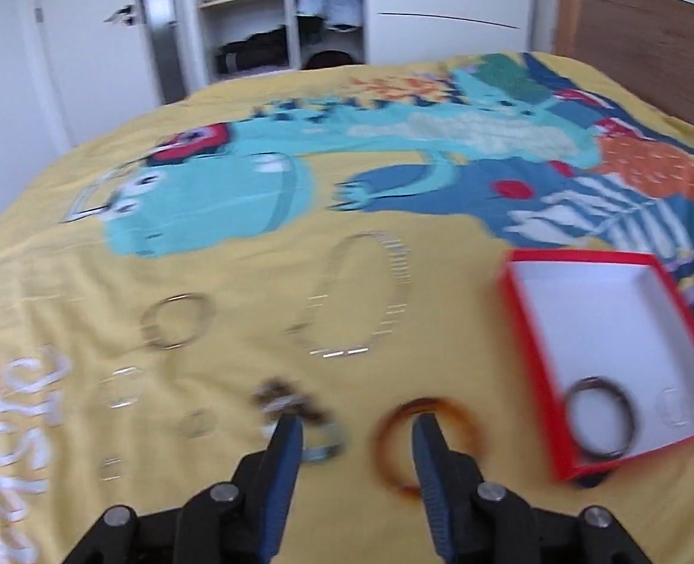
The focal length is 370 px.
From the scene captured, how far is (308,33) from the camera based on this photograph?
128.3 centimetres

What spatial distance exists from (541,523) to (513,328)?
0.842 ft

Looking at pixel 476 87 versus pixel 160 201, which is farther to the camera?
pixel 476 87

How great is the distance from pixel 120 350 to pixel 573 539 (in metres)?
0.370

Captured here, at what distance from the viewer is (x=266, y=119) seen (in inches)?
27.05

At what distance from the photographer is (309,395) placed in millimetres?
266

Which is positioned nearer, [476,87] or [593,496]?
[593,496]

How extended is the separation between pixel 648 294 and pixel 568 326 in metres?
0.135

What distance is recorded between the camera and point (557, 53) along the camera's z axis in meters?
1.079

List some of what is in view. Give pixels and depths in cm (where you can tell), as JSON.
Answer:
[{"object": "red box", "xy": [613, 360], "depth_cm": 26.5}, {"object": "amber bangle", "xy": [386, 441]}]

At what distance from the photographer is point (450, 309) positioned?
1.039 feet

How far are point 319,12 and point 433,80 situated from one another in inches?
26.78

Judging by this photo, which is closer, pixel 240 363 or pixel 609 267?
pixel 240 363

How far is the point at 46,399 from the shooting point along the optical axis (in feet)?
0.853

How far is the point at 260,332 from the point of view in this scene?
0.312 m

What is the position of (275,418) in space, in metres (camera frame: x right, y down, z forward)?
(-0.053, 0.099, 0.252)

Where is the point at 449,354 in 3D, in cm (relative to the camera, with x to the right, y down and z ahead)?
(8.3, 5.7, 28.5)

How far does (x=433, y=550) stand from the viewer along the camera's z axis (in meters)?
0.177
